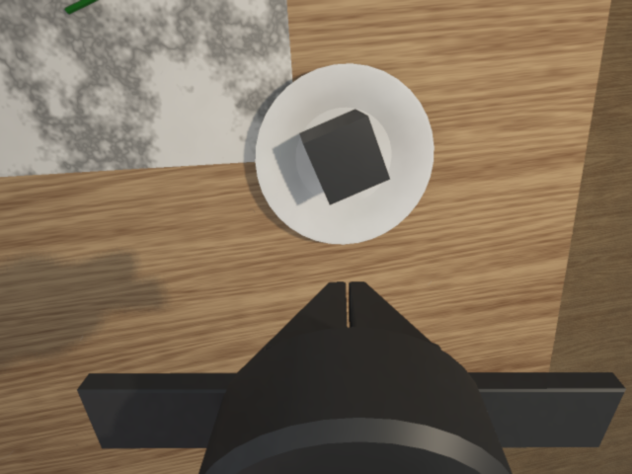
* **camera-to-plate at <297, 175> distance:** 14 in
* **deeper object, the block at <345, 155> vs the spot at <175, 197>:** The spot at <175, 197>
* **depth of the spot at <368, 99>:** 13 in
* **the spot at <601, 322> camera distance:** 53 in
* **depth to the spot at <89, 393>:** 4 in
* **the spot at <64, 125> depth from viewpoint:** 13 in
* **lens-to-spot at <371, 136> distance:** 11 in
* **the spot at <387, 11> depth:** 12 in
